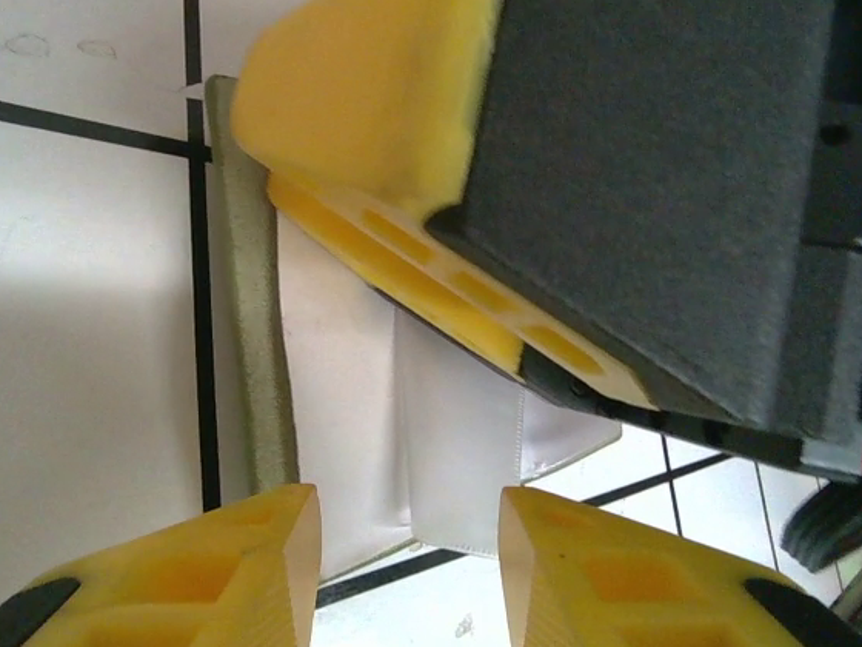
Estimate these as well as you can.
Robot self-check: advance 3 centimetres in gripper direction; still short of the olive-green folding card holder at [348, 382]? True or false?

true

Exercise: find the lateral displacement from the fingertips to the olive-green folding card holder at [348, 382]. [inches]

Measured left/right from the fingertips, the olive-green folding card holder at [348, 382] sits 0.5 inches left.

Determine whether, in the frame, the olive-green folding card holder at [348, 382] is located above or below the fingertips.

The olive-green folding card holder at [348, 382] appears above the fingertips in the frame.

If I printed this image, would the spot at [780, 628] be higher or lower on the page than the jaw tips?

In the image, the spot at [780, 628] appears lower than the jaw tips.

